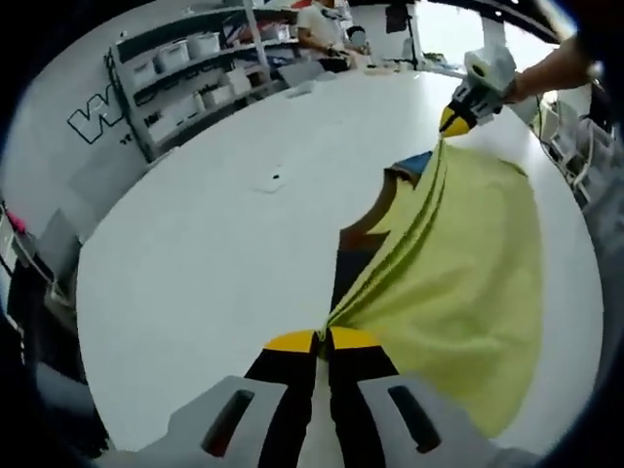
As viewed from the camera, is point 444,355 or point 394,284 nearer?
point 444,355

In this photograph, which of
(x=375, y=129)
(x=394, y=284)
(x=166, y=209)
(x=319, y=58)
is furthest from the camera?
(x=319, y=58)

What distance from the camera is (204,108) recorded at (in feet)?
5.134

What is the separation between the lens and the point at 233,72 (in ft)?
5.303

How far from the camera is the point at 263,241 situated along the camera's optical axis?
0.729 feet

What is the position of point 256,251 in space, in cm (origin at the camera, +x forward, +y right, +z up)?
(21.5, -6.3, -1.8)

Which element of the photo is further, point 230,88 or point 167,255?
point 230,88

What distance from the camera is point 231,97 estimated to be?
1711 millimetres

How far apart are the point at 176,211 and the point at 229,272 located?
205 millimetres

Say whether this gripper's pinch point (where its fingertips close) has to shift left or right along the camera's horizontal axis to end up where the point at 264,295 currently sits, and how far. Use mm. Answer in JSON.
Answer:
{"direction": "left", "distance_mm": 44}

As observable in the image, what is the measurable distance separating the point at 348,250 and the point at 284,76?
4.126 feet

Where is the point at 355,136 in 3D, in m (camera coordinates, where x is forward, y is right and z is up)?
(0.356, 0.075, 0.182)

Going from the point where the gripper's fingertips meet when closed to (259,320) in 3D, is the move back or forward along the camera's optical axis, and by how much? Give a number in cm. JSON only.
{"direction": "forward", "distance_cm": 3.9}

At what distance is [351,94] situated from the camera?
61.8 centimetres

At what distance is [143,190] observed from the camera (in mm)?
437

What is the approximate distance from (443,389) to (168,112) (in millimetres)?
2328

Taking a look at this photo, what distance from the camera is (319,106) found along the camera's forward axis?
1.789 feet

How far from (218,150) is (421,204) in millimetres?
474

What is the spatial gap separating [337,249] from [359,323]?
7.7 cm

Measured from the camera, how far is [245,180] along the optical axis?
317 mm

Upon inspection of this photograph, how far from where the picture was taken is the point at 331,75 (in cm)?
99.0

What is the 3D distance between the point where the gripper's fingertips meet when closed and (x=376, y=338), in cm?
5.1

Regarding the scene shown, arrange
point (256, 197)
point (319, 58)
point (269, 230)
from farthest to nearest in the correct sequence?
point (319, 58)
point (256, 197)
point (269, 230)

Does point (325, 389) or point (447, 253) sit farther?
point (447, 253)

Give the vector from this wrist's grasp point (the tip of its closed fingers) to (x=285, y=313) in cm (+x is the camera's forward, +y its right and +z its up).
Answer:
(4.0, -2.3, -1.6)

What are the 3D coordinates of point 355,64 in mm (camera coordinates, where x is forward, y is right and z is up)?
(1339, 346, 1476)
